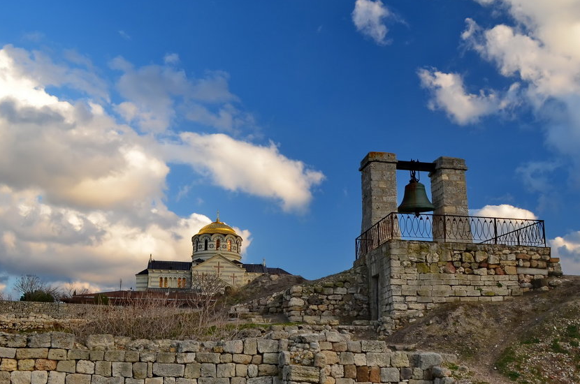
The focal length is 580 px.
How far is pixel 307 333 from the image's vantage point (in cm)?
1407

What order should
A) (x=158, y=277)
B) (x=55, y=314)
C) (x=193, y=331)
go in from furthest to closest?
1. (x=158, y=277)
2. (x=55, y=314)
3. (x=193, y=331)

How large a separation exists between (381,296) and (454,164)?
18.0 feet

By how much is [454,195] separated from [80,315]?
55.5 feet

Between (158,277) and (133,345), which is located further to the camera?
(158,277)

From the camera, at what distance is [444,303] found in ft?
58.6

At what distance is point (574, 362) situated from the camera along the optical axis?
13300mm

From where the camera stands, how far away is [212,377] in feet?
40.6

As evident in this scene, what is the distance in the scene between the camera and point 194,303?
23.3m

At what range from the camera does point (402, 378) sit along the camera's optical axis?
42.2ft

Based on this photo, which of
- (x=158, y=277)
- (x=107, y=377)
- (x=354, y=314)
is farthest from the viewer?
(x=158, y=277)

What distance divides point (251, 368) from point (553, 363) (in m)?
6.98

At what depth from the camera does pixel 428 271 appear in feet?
59.2

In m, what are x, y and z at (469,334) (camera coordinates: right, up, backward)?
(4.86, -3.87, -15.52)

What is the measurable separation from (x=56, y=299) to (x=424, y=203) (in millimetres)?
25847

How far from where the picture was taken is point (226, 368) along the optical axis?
41.1 feet

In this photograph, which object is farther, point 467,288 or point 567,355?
point 467,288

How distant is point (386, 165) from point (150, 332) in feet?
31.6

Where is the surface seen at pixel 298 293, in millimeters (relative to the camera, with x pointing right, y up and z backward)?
(298, -3492, -19622)

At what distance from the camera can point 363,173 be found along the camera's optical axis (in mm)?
20593

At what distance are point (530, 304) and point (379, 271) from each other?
181 inches

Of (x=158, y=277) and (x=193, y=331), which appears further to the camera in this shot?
(x=158, y=277)

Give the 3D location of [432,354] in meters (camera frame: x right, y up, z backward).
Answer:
(3.26, -3.72, -13.10)
